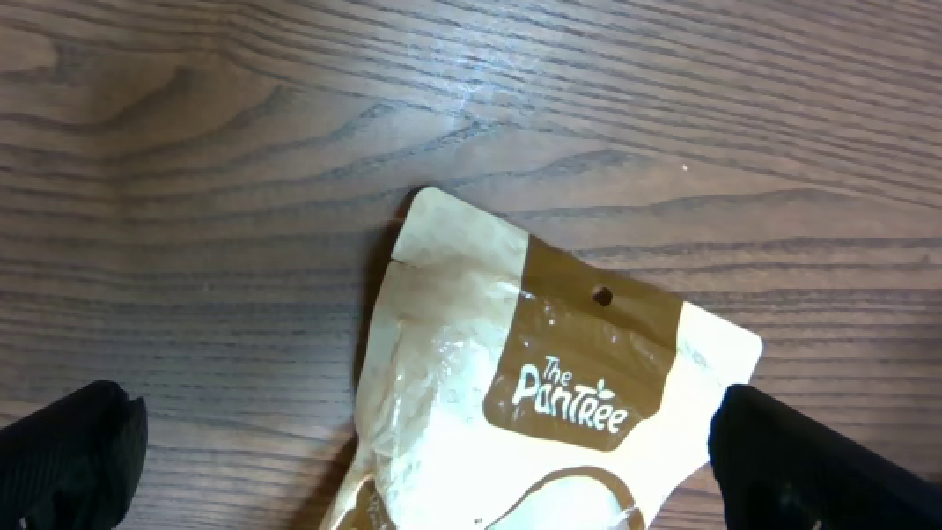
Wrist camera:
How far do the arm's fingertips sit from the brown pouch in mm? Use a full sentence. The distance separating the brown pouch from the fingertips is 108 millimetres.
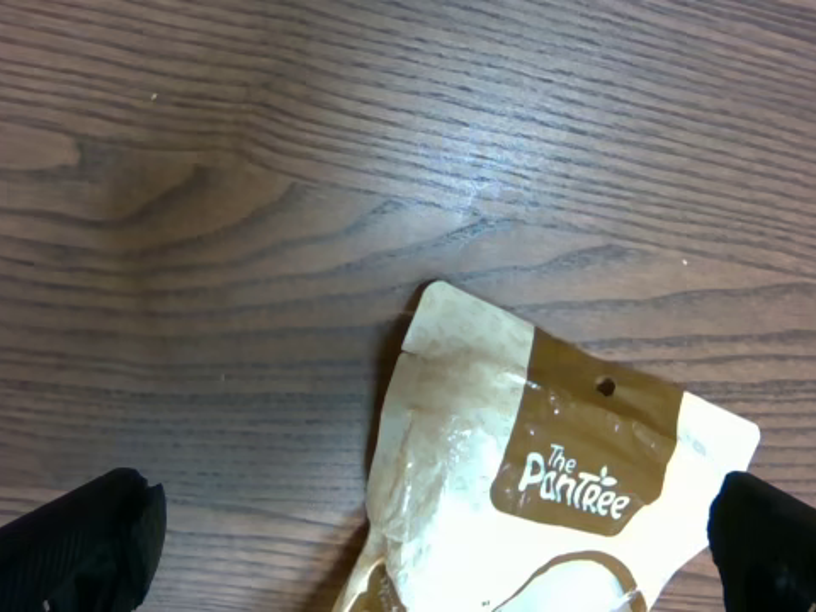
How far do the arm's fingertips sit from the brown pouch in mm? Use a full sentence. The distance separating the brown pouch from the fingertips is 107 millimetres.
